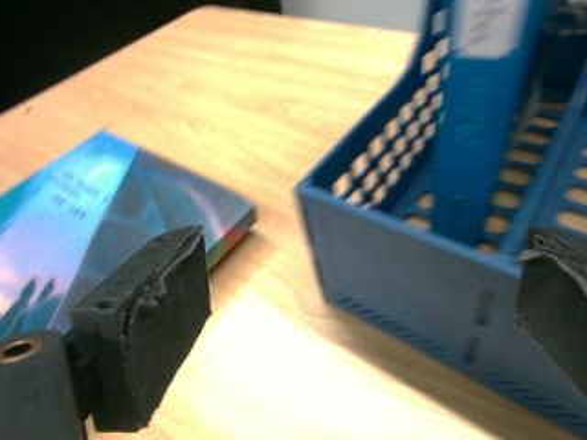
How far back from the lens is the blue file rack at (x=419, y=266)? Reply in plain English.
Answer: 14.8 centimetres or so.
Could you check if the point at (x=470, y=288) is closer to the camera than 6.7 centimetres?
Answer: no
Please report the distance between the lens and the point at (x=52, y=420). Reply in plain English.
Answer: It's 5.1 centimetres away.
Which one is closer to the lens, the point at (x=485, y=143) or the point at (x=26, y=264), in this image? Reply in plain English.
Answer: The point at (x=485, y=143) is the nearer one.
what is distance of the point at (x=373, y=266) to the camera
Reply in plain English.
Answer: Close to 16.8 centimetres.
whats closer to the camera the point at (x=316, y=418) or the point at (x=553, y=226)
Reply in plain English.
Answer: The point at (x=316, y=418).
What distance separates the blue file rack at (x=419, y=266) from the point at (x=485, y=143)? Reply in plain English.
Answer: Looks like 6.2 centimetres.
